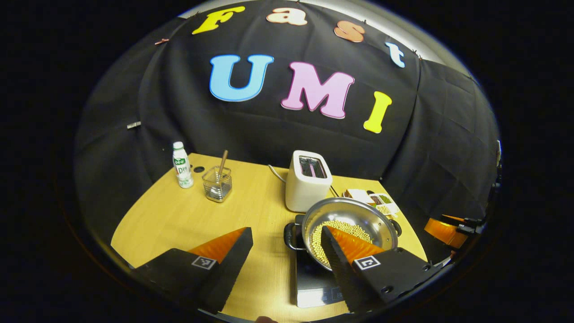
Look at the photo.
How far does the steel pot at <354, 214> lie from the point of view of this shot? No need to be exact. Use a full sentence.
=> The steel pot at <354, 214> lies at roughly 0.38 metres from the camera.
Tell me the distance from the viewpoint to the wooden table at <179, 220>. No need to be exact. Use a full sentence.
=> The picture puts the wooden table at <179, 220> at a depth of 0.33 metres.
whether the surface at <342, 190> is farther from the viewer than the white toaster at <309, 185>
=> Yep
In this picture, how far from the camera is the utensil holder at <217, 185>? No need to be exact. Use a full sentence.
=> The utensil holder at <217, 185> sits 0.43 metres from the camera.
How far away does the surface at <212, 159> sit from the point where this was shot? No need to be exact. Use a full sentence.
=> The surface at <212, 159> sits 0.70 metres from the camera.
